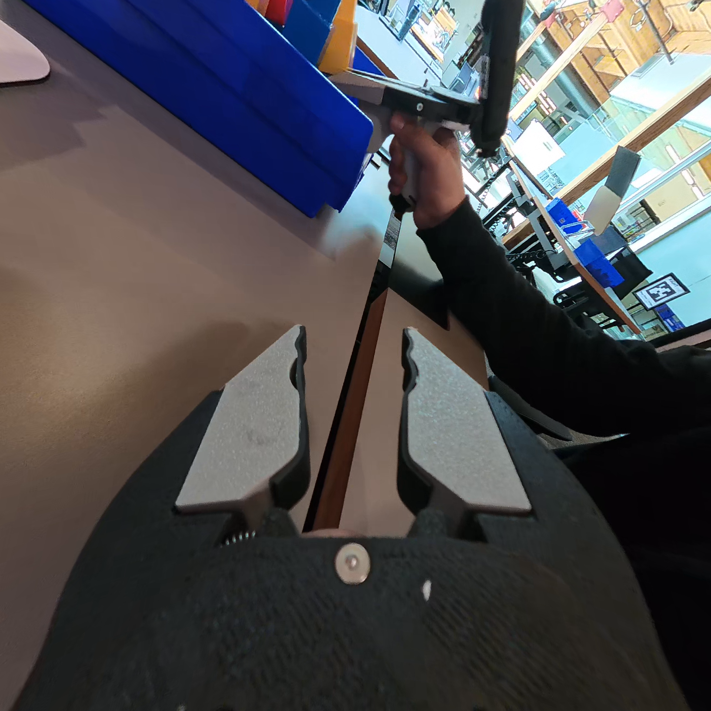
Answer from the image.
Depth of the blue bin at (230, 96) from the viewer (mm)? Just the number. 235
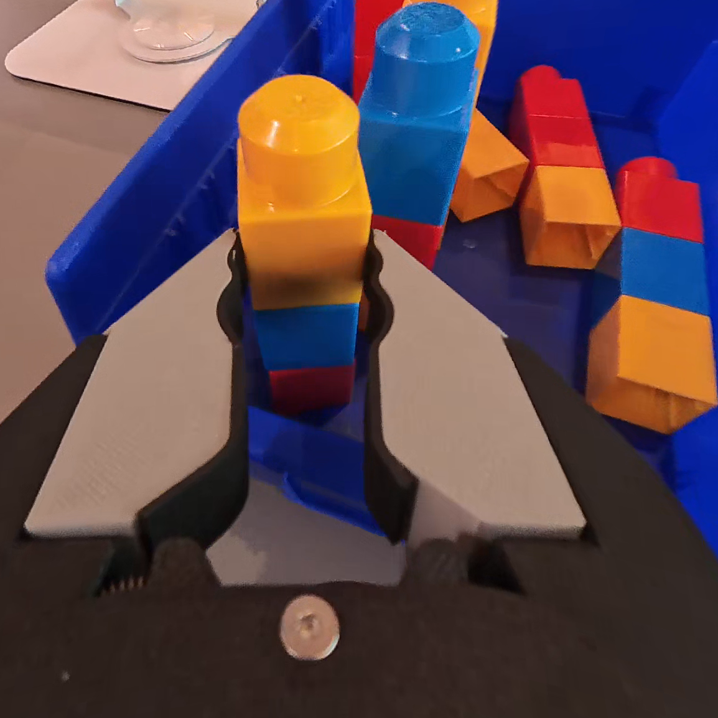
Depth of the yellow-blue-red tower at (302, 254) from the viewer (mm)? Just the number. 121
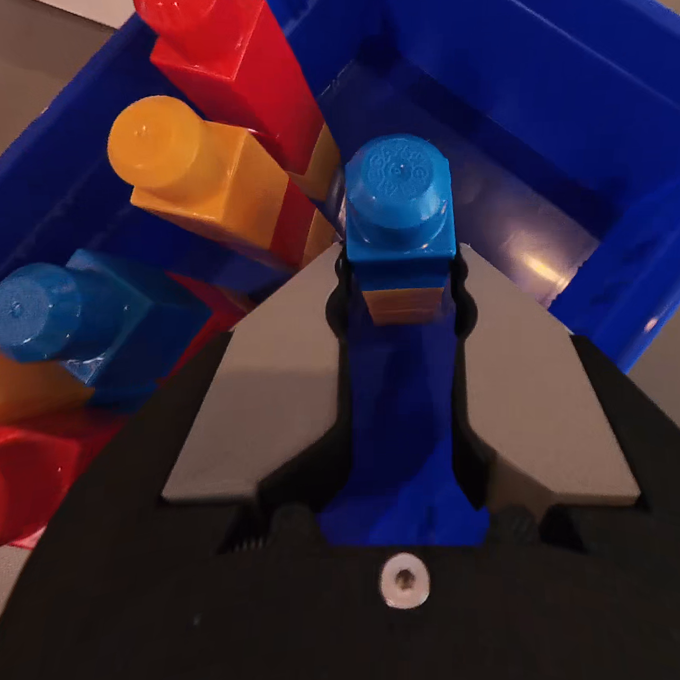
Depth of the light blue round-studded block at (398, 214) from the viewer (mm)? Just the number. 99
